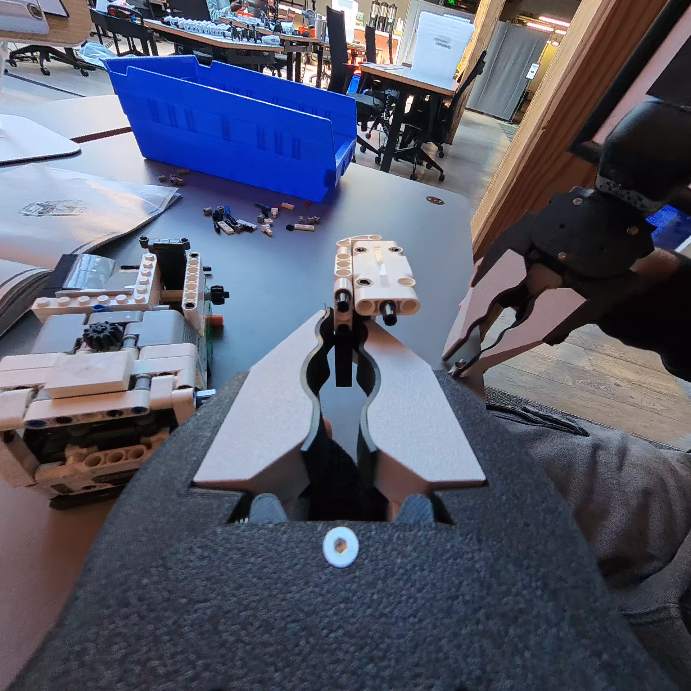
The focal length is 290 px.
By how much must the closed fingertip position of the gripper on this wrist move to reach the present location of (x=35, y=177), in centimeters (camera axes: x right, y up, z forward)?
(-35.1, 17.6, 17.5)

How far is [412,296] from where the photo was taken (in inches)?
4.12

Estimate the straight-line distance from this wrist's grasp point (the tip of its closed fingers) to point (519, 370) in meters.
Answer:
1.465

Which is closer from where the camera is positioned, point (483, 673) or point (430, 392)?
point (483, 673)

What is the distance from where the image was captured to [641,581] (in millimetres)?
297

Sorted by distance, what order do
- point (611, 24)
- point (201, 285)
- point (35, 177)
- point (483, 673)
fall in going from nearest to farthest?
point (483, 673) → point (201, 285) → point (35, 177) → point (611, 24)

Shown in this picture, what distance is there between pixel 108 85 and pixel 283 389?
498.6 centimetres

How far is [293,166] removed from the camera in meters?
0.389

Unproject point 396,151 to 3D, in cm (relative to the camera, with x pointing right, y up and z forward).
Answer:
(54.1, 206.2, 307.9)

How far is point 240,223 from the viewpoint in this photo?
13.44 inches

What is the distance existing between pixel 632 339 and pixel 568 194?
16.4 centimetres

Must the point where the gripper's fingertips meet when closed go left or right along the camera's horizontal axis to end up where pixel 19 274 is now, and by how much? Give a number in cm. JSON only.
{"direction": "left", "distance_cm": 22.6}

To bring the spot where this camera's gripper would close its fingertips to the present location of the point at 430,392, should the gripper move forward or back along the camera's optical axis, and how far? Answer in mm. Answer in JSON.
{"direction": "back", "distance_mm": 64}

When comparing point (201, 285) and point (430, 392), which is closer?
point (430, 392)

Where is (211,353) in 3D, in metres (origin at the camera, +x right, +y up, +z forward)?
(-0.096, -0.006, 0.208)

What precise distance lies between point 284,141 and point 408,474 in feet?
1.401

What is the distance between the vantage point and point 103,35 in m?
3.217

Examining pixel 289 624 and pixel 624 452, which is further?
pixel 624 452

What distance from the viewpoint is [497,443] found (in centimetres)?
7.2

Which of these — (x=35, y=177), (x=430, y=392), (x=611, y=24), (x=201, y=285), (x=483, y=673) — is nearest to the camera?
(x=483, y=673)

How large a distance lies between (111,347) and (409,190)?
54.2 cm

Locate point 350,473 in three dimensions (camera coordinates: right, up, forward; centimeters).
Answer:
(0.3, -7.4, 16.8)

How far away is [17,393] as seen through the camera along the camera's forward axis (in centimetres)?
10.9

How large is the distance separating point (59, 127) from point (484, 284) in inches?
25.24

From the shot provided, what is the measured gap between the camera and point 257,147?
380 mm

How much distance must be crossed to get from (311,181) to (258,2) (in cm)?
476.6

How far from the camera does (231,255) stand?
0.989 feet
